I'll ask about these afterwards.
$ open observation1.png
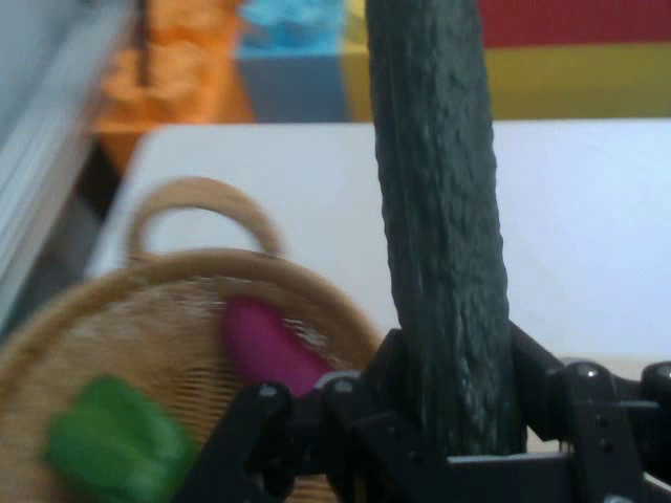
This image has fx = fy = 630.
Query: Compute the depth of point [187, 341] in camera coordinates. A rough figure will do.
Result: about 43 cm
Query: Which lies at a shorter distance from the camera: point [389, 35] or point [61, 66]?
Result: point [389, 35]
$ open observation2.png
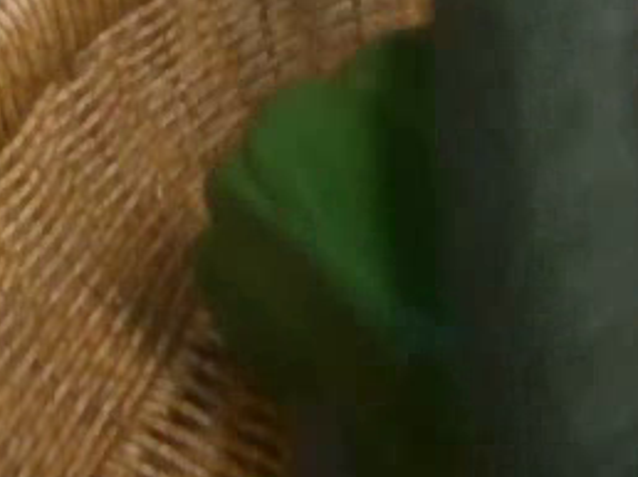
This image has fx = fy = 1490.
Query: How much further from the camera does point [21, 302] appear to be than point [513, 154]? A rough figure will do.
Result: about 9 cm
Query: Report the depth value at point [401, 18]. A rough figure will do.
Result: about 33 cm
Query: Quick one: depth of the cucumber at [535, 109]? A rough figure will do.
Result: about 19 cm
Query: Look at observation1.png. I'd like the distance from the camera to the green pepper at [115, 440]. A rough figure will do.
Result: about 35 cm
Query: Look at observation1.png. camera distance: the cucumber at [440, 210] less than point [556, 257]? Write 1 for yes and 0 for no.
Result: 1
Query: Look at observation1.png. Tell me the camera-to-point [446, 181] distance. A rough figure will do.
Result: about 15 cm
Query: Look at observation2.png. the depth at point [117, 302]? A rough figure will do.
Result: about 30 cm
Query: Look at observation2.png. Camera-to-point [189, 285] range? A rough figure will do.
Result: about 31 cm
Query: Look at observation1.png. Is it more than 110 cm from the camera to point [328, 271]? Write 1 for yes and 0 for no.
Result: 0
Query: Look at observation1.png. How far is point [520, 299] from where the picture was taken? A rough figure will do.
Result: about 48 cm
